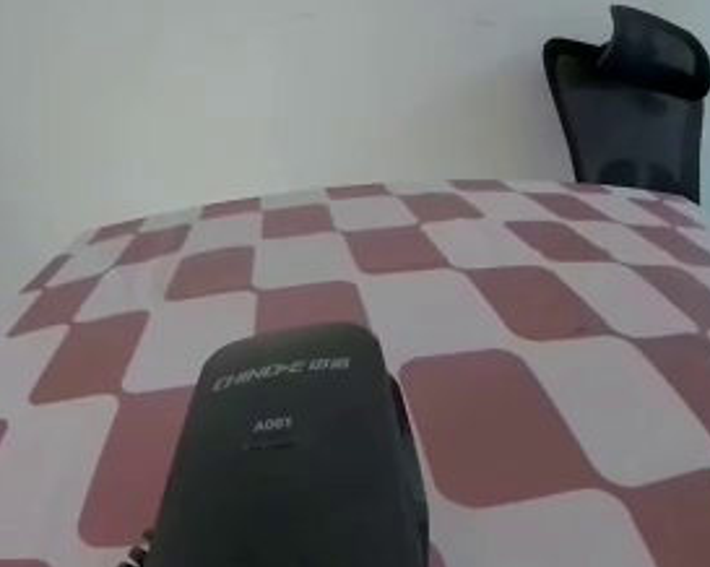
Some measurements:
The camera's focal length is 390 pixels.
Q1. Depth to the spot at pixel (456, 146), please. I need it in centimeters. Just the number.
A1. 102.0

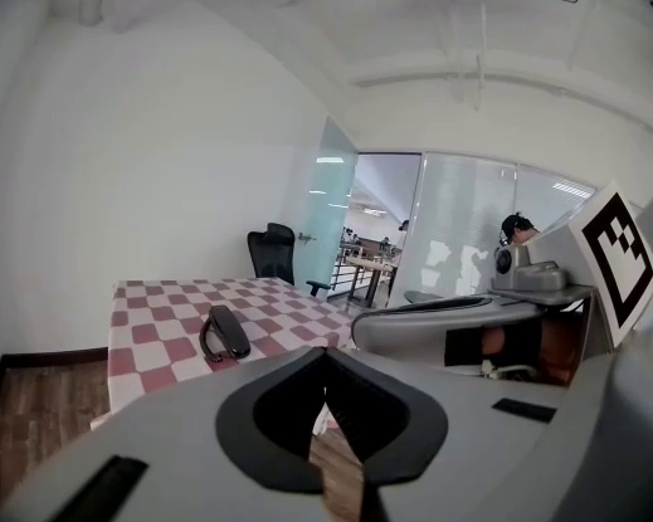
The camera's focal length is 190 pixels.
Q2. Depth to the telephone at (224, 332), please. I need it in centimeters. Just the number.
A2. 39.8

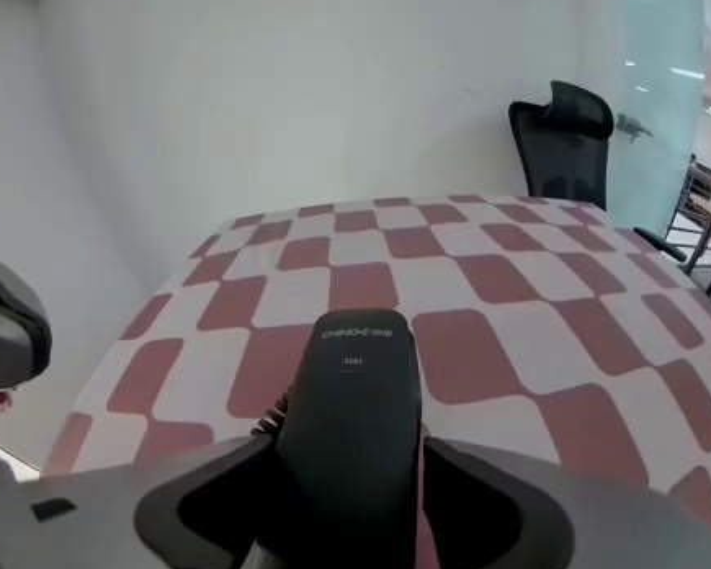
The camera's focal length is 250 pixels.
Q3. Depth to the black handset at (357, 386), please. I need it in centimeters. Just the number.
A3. 9.9

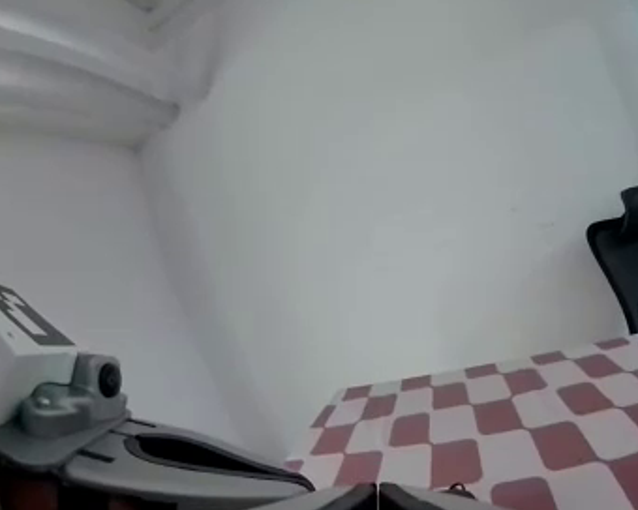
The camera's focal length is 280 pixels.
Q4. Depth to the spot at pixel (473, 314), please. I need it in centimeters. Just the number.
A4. 96.5

